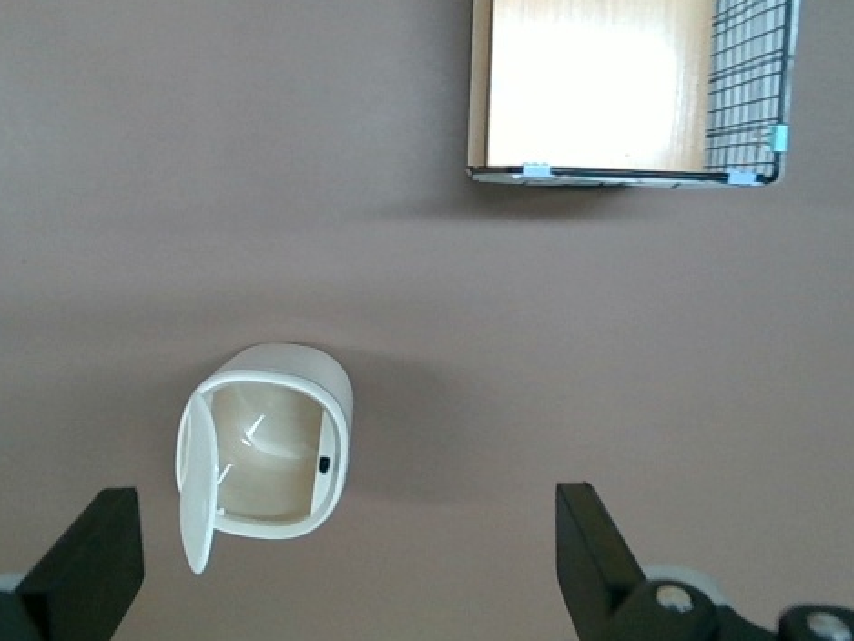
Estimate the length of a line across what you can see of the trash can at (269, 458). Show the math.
True span ≈ 13.5 cm
Edges: (175, 458), (348, 458)
Apparent span = 348 − 175 = 173 px
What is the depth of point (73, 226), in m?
0.666
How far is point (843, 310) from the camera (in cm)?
66.8
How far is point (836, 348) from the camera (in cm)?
67.1
